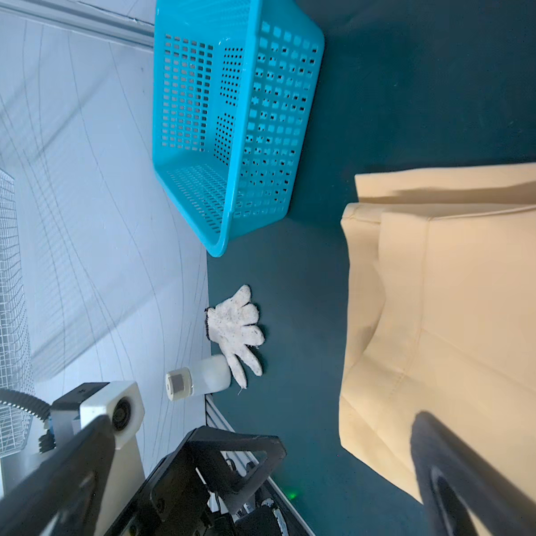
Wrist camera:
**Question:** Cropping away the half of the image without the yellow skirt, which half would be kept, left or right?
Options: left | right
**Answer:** right

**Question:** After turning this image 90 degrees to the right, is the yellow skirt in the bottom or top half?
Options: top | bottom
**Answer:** bottom

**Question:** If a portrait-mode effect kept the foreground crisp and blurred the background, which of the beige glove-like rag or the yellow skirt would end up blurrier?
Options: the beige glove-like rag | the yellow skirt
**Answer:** the beige glove-like rag

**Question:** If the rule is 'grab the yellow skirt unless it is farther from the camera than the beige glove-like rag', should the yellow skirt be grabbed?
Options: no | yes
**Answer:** yes

